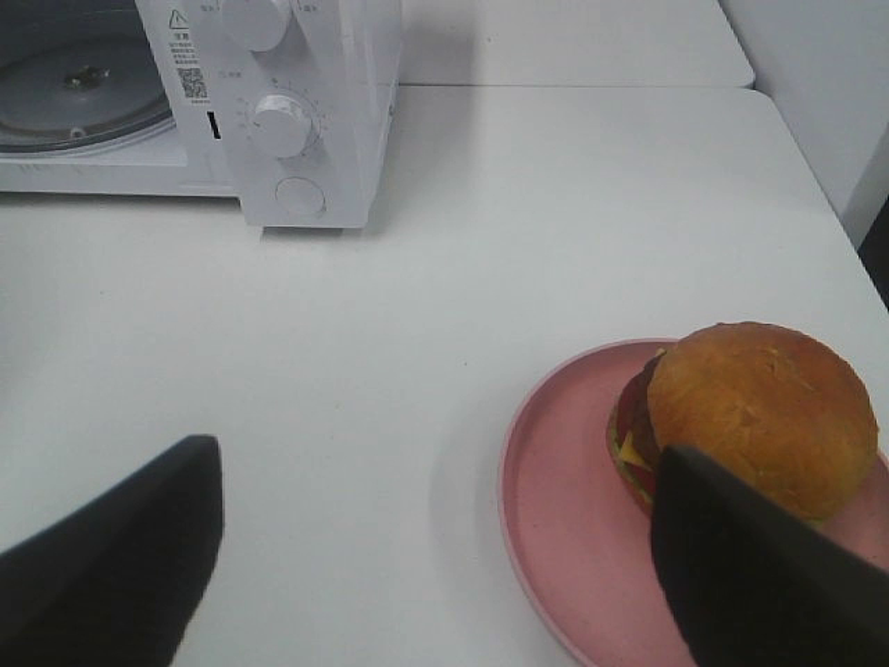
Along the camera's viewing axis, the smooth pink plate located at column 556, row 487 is 370mm out.
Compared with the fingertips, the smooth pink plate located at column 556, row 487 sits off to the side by 63mm right.
